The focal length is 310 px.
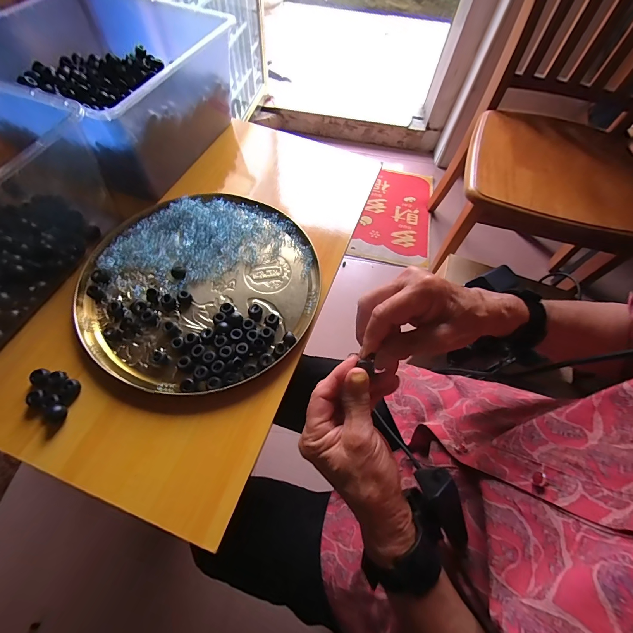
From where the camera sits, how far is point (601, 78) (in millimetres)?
754

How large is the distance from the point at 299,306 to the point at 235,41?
3.726 ft

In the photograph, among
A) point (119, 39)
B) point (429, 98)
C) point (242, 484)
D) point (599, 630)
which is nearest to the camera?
point (599, 630)

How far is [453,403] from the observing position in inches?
16.35

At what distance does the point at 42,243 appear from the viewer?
1.288ft

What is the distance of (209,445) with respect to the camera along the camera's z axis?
313 mm

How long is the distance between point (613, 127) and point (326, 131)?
1005 mm

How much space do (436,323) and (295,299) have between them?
0.649 feet

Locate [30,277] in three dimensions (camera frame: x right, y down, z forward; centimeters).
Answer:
(-34.6, -4.8, 37.3)

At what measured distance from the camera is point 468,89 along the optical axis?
1114 mm

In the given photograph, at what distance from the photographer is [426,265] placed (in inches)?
42.54

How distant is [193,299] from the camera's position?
389mm

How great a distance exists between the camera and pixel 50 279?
38.0 cm

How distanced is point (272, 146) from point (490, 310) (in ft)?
1.871

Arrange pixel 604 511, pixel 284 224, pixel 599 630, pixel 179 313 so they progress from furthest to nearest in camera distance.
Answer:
1. pixel 284 224
2. pixel 179 313
3. pixel 604 511
4. pixel 599 630

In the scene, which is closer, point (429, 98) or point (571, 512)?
point (571, 512)

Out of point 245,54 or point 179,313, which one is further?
point 245,54

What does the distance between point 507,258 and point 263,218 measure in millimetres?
1084

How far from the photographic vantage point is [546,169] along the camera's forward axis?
0.703m

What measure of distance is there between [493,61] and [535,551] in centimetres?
134.4

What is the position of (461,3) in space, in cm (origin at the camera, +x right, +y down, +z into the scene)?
(46.5, -100.0, 98.4)

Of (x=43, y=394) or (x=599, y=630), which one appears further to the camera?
(x=43, y=394)

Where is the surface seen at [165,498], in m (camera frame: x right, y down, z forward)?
(-0.140, 0.170, 0.287)
